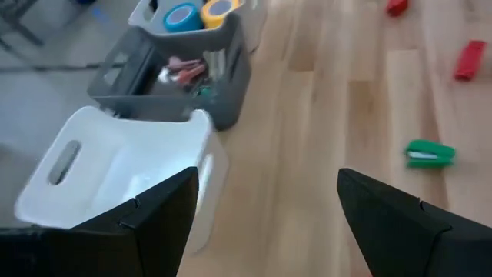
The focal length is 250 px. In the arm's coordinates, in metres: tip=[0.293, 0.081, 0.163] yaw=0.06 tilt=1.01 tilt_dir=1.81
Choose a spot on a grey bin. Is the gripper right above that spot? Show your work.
Grey bin: pixel (118, 89)
Spot straight below the gripper: (306, 257)
Error right in the picture ≈ -0.234 m
Error up in the picture ≈ 0.228 m
Picture right, in the arm's axes = (cos(yaw), sin(yaw)) = (cos(0.06), sin(0.06)) = (0.998, 0.060)
Picture up, in the arm's axes = (-sin(yaw), cos(yaw)) = (-0.060, 0.998)
Move = error right × picture right + error up × picture up = -0.234 × (0.998, 0.060) + 0.228 × (-0.060, 0.998) = (-0.247, 0.214) m
Target = tip + move = (0.293, 0.081) + (-0.247, 0.214) = (0.046, 0.295) m
Length of the move = √((-0.247)² + 0.214²) = 0.327 m
Lined up (within 0.02 m)? 0.327 ≥ 0.02, so no
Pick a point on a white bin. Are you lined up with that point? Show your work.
White bin: pixel (132, 153)
Spot straight below the gripper: (306, 257)
Error right in the picture ≈ -0.218 m
Error up in the picture ≈ 0.143 m
Picture right, in the arm's axes = (cos(yaw), sin(yaw)) = (cos(0.06), sin(0.06)) = (0.998, 0.060)
Picture up, in the arm's axes = (-sin(yaw), cos(yaw)) = (-0.060, 0.998)
Move = error right × picture right + error up × picture up = -0.218 × (0.998, 0.060) + 0.143 × (-0.060, 0.998) = (-0.226, 0.130) m
Target = tip + move = (0.293, 0.081) + (-0.226, 0.130) = (0.067, 0.211) m
Length of the move = √((-0.226)² + 0.130²) = 0.261 m
Lined up (within 0.02 m)? 0.261 ≥ 0.02, so no
